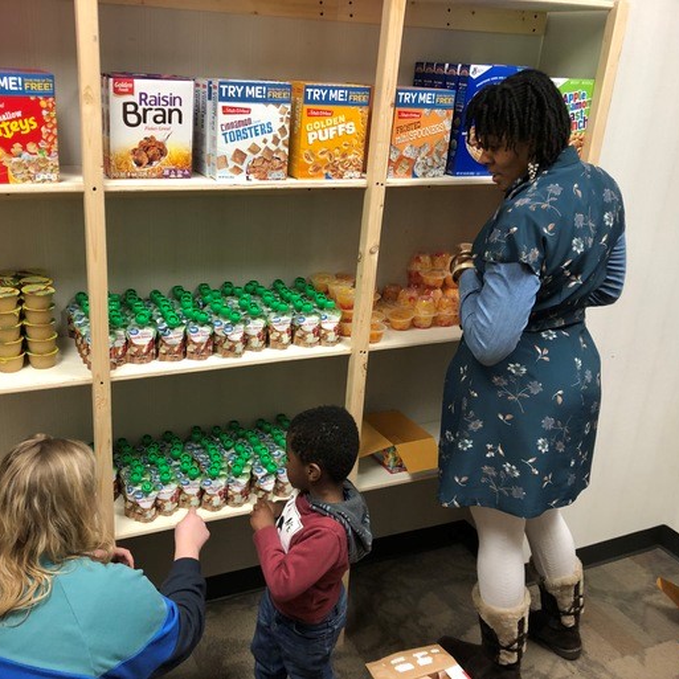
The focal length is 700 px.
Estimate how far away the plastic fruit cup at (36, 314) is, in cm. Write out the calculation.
Edges: (23, 315), (54, 315)
Real size ≈ 7.9 cm
Apparent size = 54 - 23 = 31 px
Distance = focal length × real size / apparent size = 700 × 7.9 / 31 = 178.4 cm
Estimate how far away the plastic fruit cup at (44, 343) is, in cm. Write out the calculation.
Edges: (27, 346), (57, 342)
Real size ≈ 7.7 cm
Apparent size = √((57 - 27)² + (346 - 342)²) = 30 px
Distance = focal length × real size / apparent size = 700 × 7.7 / 30 = 179.7 cm
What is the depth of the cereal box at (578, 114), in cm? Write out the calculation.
Edges: (583, 79), (580, 154)
Real size ≈ 22.2 cm
Apparent size = √((583 - 580)² + (154 - 79)²) = 75 px
Distance = focal length × real size / apparent size = 700 × 22.2 / 75 = 207.2 cm
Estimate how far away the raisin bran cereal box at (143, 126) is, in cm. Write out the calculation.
Edges: (148, 75), (148, 178)
Real size ≈ 24.9 cm
Apparent size = 178 - 75 = 103 px
Distance = focal length × real size / apparent size = 700 × 24.9 / 103 = 169.2 cm
